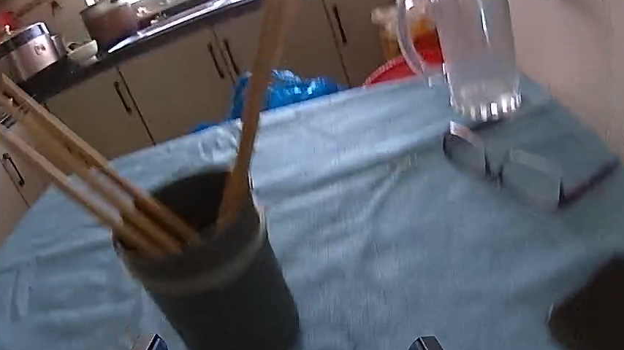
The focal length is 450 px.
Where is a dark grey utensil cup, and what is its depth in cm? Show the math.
Pixel: (223, 292)
Edges: (164, 314), (268, 235)
Apparent span = sqrt((268 - 164)^2 + (314 - 235)^2) = 131 px
Actual span: about 7.0 cm
Depth = focal length * actual span / apparent span = 450 * 7.0 / 131 = 24.0 cm
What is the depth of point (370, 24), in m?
1.319
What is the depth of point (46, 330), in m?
0.350
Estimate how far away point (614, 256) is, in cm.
22.3
